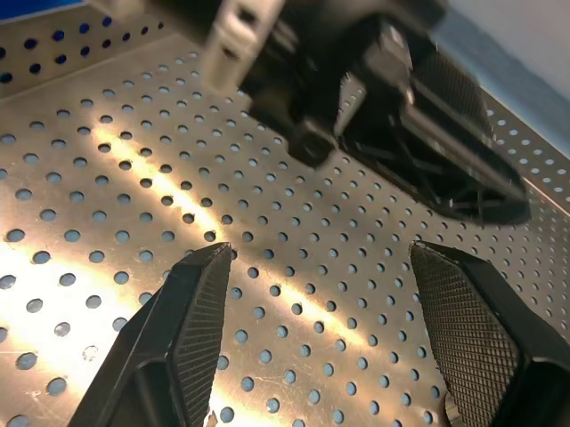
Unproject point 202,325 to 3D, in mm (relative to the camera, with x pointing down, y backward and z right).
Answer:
(25, -76, -17)

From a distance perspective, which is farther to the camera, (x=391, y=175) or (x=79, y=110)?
(x=79, y=110)

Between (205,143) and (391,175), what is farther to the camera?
(205,143)

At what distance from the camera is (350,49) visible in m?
0.094

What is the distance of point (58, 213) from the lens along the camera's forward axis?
0.170 m

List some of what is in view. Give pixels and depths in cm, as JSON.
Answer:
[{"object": "tray floor", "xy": [294, 268], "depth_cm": 21.0}]

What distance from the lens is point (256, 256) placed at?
0.204 m

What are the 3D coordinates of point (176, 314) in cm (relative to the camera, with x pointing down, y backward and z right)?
(2.0, -6.8, -2.0)

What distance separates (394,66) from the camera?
0.093 m

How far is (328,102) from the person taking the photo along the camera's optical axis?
0.107 meters

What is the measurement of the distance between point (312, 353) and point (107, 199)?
5.36 inches

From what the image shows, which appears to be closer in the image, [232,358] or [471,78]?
[471,78]

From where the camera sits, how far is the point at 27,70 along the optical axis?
18.6 cm

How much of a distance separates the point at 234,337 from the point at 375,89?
0.439ft

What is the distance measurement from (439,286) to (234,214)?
142mm

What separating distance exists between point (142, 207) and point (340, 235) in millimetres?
128

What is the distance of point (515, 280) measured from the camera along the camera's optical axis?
0.970 ft

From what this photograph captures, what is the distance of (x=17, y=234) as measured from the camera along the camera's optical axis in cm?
15.9
